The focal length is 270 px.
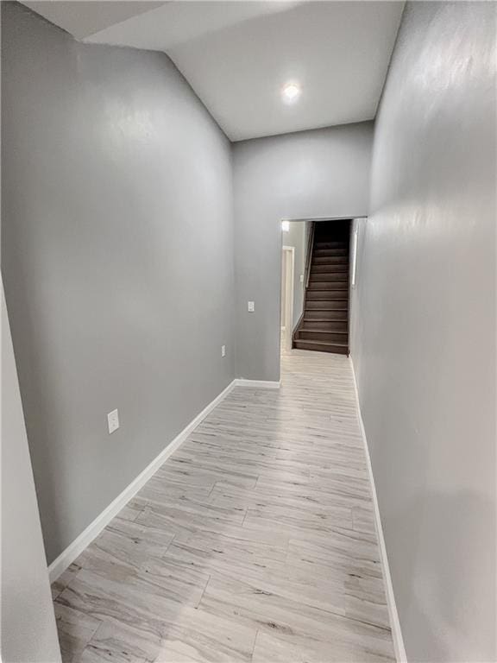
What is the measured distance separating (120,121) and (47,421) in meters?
1.62

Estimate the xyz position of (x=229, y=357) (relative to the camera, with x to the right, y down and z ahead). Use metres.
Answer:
(-0.23, 0.33, 3.35)

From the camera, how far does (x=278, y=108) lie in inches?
95.6

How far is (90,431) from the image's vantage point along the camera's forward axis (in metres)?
1.42

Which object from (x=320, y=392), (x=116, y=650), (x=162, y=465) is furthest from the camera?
(x=320, y=392)

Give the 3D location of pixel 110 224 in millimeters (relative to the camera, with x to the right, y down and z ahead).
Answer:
(-753, -588, 1484)

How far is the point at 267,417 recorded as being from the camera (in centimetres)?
272

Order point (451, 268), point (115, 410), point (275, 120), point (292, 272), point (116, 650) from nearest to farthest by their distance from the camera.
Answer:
point (451, 268)
point (116, 650)
point (115, 410)
point (275, 120)
point (292, 272)

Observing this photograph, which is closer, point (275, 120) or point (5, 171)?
point (5, 171)

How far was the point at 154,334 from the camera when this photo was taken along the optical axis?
1.88 metres

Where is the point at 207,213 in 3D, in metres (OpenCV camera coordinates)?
(-0.39, -1.13, 2.59)

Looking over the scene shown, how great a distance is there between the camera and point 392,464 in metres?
1.26

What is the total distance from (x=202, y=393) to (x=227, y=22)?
2.63 metres

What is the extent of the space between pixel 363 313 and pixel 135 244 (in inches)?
91.8

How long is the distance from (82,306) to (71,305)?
6 centimetres

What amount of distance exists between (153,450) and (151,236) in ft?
4.85

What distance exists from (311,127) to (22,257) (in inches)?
115

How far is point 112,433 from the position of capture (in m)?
1.56

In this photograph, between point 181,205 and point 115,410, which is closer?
point 115,410

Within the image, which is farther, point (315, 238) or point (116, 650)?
point (315, 238)

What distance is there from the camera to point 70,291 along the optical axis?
50.2 inches

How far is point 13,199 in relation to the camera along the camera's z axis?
104cm

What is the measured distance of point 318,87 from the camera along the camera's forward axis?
2.15 m
